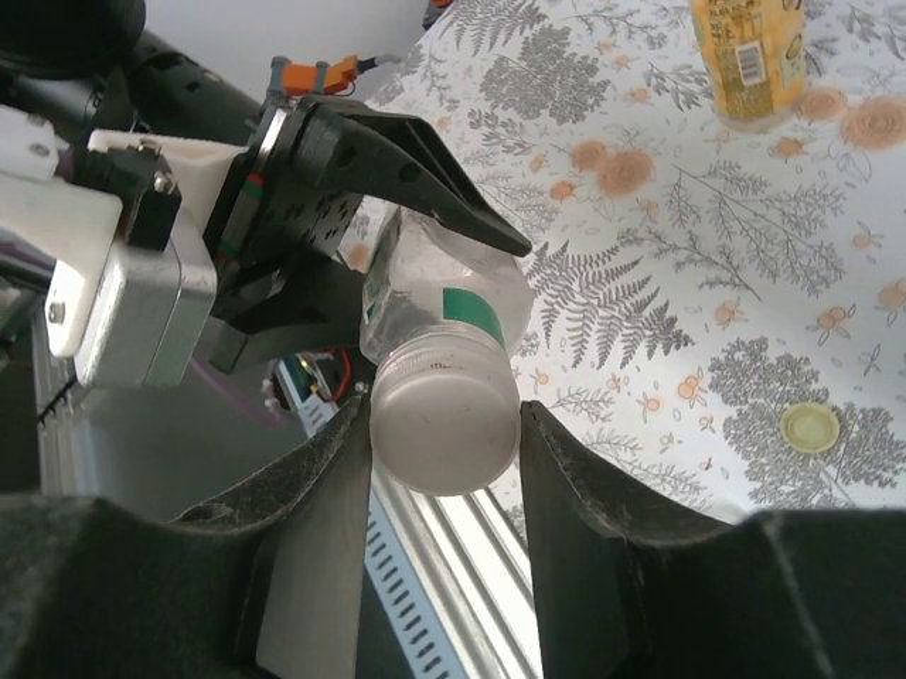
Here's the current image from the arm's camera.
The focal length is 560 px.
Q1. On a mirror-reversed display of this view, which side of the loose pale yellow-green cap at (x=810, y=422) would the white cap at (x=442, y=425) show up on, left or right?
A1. right

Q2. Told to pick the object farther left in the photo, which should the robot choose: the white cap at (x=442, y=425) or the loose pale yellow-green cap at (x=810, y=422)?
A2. the white cap

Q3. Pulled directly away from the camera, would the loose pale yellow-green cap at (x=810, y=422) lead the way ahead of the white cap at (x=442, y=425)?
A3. yes

